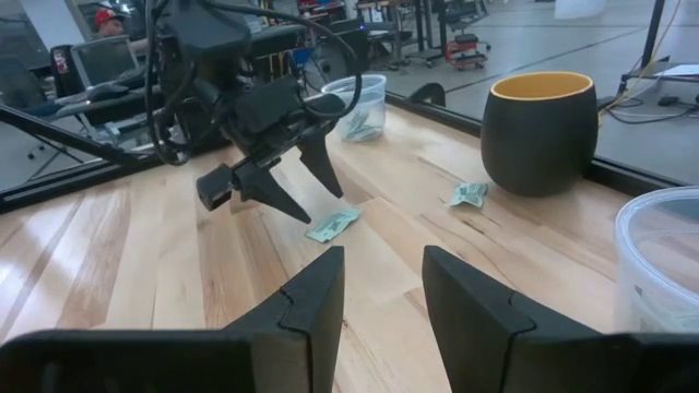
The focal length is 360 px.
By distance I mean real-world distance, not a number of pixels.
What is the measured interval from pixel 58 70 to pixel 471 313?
3457mm

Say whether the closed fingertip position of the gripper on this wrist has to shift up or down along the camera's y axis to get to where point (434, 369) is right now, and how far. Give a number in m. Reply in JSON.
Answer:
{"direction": "down", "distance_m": 0.092}

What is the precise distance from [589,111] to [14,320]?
57.9 cm

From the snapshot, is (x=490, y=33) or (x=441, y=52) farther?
(x=490, y=33)

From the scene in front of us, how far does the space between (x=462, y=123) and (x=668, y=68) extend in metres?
3.037

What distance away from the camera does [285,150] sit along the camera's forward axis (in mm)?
377

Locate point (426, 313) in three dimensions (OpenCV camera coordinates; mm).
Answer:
(57, 87, 265)

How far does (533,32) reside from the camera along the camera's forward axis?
4497 mm

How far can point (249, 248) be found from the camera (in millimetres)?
382

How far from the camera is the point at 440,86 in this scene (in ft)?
2.181

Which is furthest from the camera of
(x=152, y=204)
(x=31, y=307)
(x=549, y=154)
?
(x=152, y=204)

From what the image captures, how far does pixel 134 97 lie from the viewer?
1037mm

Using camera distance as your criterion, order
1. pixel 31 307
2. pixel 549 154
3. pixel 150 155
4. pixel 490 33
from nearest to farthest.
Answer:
pixel 549 154
pixel 31 307
pixel 150 155
pixel 490 33

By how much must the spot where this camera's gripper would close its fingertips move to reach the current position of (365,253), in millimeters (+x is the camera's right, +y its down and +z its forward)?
(3, 34, 229)

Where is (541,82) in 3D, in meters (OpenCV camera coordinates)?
(0.196, -0.120, 0.362)

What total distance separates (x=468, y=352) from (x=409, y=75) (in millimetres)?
4093

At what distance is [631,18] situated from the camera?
161.40 inches

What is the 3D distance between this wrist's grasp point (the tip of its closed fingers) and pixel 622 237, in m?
0.146

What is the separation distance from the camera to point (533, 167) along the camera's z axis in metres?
0.331

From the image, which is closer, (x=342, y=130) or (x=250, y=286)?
(x=250, y=286)

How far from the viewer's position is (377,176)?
46.9cm

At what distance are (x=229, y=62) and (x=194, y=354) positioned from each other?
33.3 cm

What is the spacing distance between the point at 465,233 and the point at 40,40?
473.2 cm

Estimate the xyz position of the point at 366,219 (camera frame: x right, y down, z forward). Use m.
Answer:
(0.017, 0.023, 0.385)

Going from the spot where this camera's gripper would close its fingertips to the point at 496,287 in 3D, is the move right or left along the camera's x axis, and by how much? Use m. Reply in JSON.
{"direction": "right", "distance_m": 0.021}

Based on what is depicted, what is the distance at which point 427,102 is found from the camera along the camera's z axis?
662 millimetres
